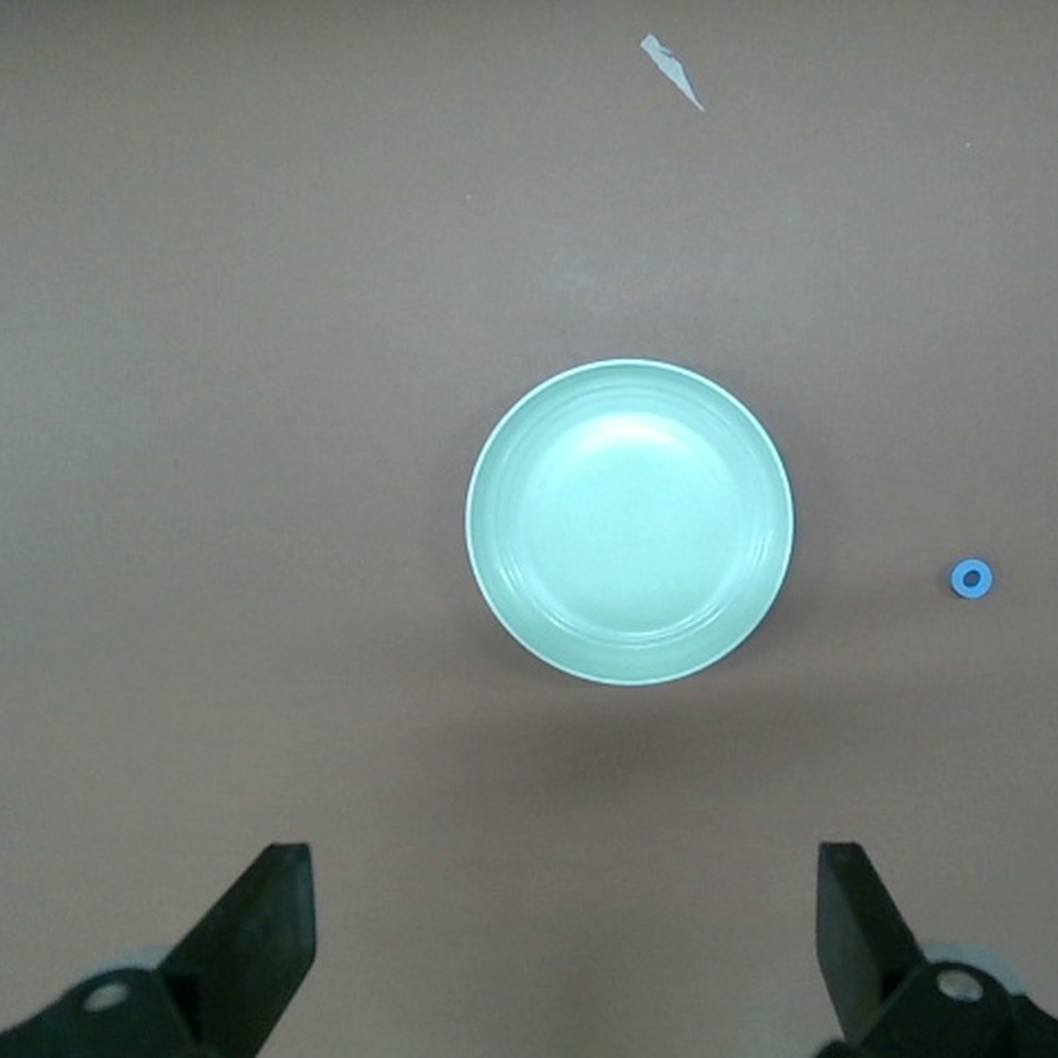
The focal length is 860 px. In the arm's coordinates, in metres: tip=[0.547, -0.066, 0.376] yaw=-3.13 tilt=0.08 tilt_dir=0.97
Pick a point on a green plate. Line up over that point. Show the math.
Green plate: pixel (631, 523)
Going straight down, the gripper lands at: (633, 545)
Error right in the picture ≈ -0.002 m
Error up in the picture ≈ 0.014 m
Picture right, in the arm's axes = (cos(yaw), sin(yaw)) = (cos(-3.13), sin(-3.13)) = (-1.000, -0.012)
Picture up, in the arm's axes = (-sin(yaw), cos(yaw)) = (0.012, -1.000)
Move = error right × picture right + error up × picture up = -0.002 × (-1.000, -0.012) + 0.014 × (0.012, -1.000) = (0.002, -0.014) m
Target = tip + move = (0.547, -0.066) + (0.002, -0.014) = (0.549, -0.080) m
Length of the move = √(0.002² + (-0.014)²) = 0.014 m
Already lined up (within 0.02 m)? 0.014 < 0.02, so yes
